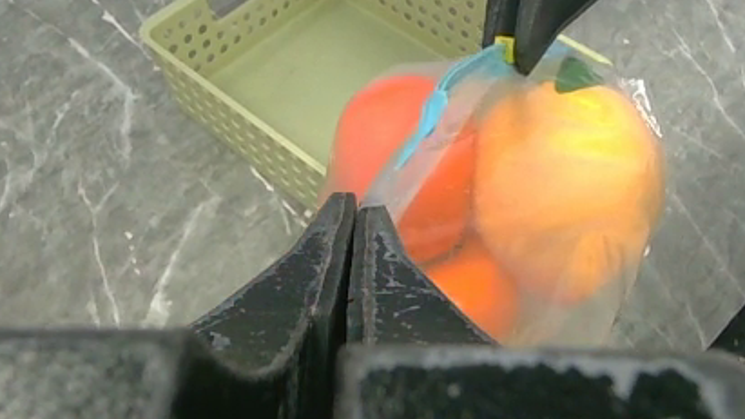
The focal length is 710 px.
Operator: width of the round orange toy fruit at (568,173)?
Options: 7 centimeters | 14 centimeters
Robot: 7 centimeters
Operator: The round orange toy fruit at (568,173) and the basket at (263,55): which is further from the camera?
Options: the basket | the round orange toy fruit
Robot: the basket
